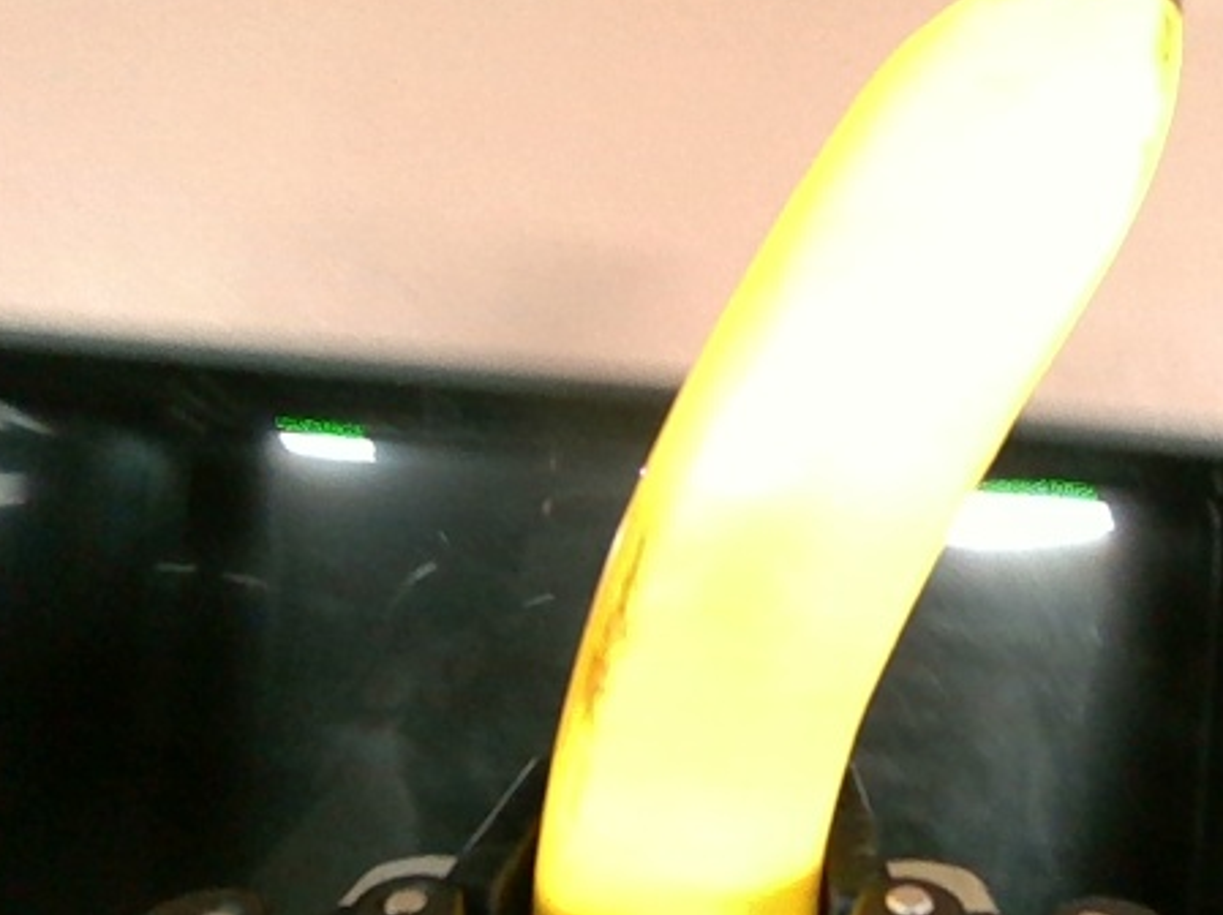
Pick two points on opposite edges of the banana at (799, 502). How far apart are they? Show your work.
Physical size ≈ 3.1 cm
Opposite edges: (658, 446), (936, 557)
Size in the image = √((936 - 658)² + (557 - 446)²) = 299 px
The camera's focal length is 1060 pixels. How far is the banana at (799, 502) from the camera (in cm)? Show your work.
Depth = focal length · physical size / size in the image = 1060 · 3.1 / 299 = 11.0 cm
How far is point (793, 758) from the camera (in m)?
0.11
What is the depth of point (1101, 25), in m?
0.10
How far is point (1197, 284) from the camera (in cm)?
30.4
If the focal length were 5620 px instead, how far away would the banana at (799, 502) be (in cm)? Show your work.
Depth = focal length · physical size / size in the image = 5620 · 3.1 / 299 = 58.3 cm
